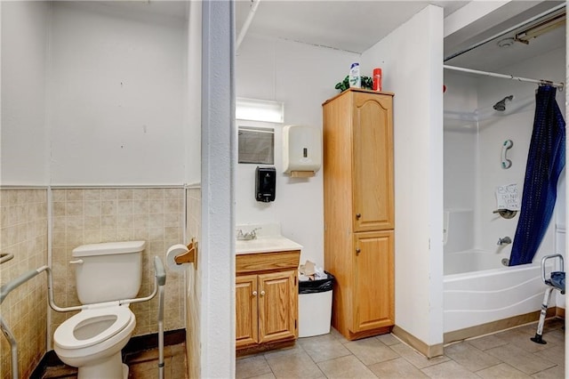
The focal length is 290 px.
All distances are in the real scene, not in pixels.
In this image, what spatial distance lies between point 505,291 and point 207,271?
2.75m

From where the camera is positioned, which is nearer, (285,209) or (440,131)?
(440,131)

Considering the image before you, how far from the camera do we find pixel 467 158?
3.51 metres

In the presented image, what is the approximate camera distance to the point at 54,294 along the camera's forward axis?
6.88 ft

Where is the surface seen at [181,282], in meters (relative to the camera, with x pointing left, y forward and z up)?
(0.83, 2.38, -0.75)

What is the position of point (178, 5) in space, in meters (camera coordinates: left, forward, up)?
(0.81, 2.26, 1.41)

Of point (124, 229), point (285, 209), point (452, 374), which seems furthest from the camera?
point (285, 209)

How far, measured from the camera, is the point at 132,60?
90.4 inches

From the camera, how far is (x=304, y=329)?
2410 mm

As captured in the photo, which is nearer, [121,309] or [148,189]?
[121,309]

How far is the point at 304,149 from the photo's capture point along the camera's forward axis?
2549mm

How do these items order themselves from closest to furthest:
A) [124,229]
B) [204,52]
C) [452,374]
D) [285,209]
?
[204,52] < [452,374] < [124,229] < [285,209]

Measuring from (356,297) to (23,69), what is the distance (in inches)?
108

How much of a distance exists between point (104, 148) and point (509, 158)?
393 centimetres

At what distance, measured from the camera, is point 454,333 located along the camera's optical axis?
229 centimetres

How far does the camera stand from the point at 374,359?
2102 mm

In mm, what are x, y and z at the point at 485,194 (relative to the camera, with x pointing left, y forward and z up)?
(-2365, 3459, -57)

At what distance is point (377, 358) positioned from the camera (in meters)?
2.11

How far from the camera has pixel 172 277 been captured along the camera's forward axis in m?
2.37

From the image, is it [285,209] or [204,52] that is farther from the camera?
[285,209]

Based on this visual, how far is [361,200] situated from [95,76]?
7.38 feet

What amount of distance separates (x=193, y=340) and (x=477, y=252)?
332cm

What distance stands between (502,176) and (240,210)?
9.56 ft
